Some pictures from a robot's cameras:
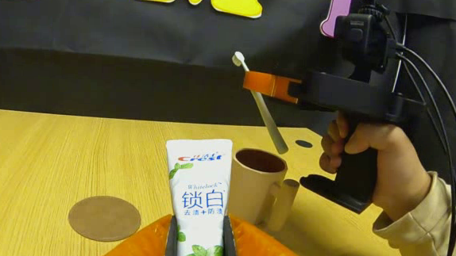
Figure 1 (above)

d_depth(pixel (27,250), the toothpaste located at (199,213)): 4 cm
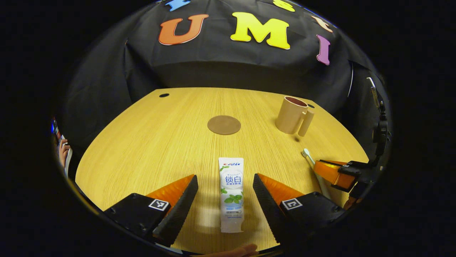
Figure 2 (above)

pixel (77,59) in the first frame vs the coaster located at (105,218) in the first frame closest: the coaster located at (105,218) in the first frame
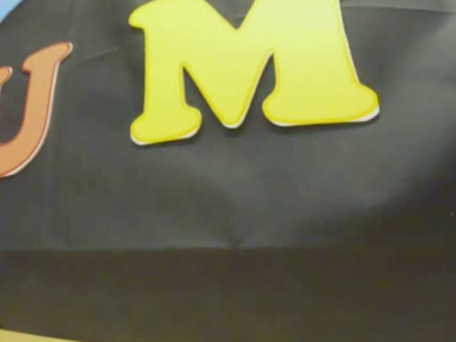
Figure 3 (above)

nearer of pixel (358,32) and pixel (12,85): pixel (358,32)
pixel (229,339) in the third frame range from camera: 47 cm
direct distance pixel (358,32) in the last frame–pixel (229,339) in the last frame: 53 cm
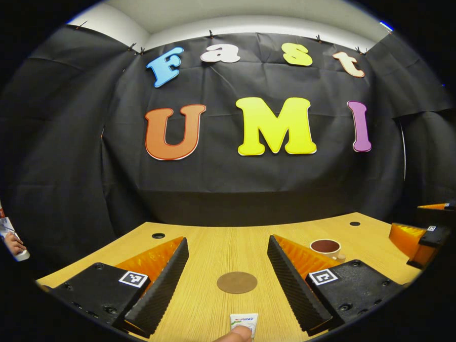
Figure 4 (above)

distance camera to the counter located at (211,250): 44 cm
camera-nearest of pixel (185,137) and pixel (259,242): pixel (259,242)
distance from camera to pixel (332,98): 63 cm
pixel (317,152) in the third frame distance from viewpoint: 48 cm
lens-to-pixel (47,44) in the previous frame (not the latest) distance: 69 cm
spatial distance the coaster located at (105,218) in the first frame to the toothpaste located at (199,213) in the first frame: 20 cm
